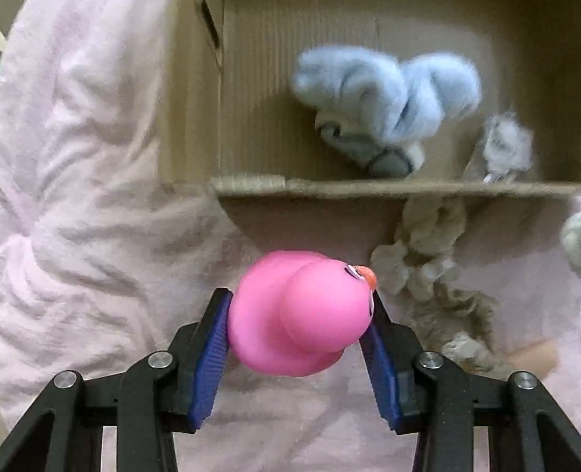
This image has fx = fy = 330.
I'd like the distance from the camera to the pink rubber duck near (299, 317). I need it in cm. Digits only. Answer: 8.8
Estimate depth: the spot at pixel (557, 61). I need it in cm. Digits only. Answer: 17.3
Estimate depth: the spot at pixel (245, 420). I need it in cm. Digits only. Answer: 16.2
